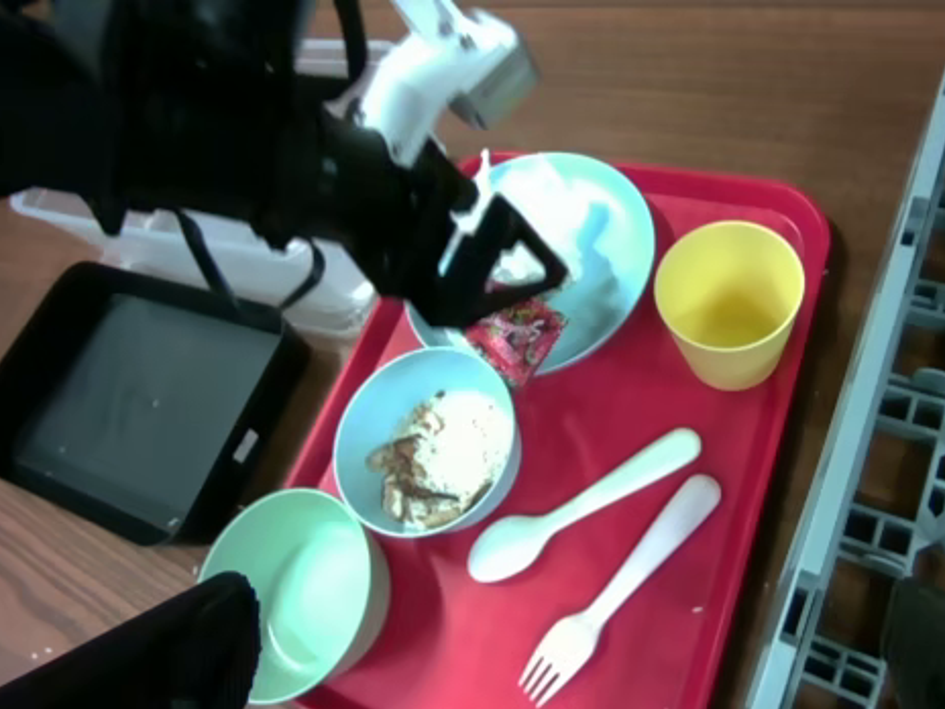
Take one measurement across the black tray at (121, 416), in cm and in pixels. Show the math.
True size ≈ 19.1 cm
Edge pixels: (76, 511), (184, 285)
Size in the image = √((184 - 76)² + (511 - 285)²) = 250 px
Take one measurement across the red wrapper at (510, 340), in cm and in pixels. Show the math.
True size ≈ 5.0 cm
Edge pixels: (490, 361), (546, 305)
Size in the image = √((546 - 490)² + (361 - 305)²) = 79 px
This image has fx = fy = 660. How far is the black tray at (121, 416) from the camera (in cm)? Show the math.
Distance from the camera = focal length · true size / size in the image = 660 · 19.1 / 250 = 50.4 cm
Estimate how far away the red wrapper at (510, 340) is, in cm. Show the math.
Distance from the camera = focal length · true size / size in the image = 660 · 5.0 / 79 = 41.8 cm
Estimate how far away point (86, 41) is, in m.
0.207
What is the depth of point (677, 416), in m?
0.408
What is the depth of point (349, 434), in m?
0.417
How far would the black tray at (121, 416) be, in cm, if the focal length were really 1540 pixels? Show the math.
Distance from the camera = focal length · true size / size in the image = 1540 · 19.1 / 250 = 117.7 cm
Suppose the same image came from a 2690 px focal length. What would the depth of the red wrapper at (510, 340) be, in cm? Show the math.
Distance from the camera = focal length · true size / size in the image = 2690 · 5.0 / 79 = 170.3 cm
